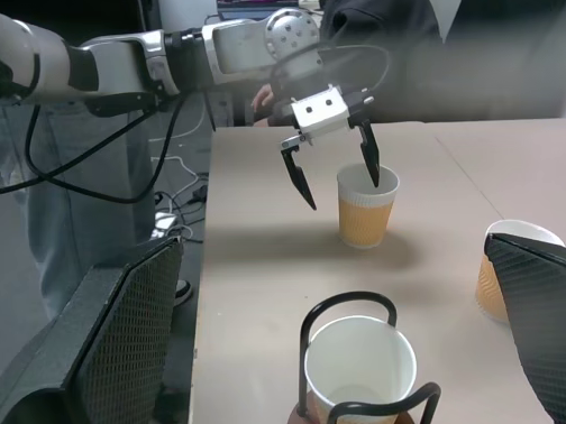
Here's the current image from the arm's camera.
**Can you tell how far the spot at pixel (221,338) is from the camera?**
41.8 cm

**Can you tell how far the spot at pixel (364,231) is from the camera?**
50.2 cm

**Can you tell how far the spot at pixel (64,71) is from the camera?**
39.3 cm

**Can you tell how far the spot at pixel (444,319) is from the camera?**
43.5 cm

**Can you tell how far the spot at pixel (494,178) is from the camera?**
66.2 cm

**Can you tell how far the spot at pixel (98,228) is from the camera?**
81.7 cm

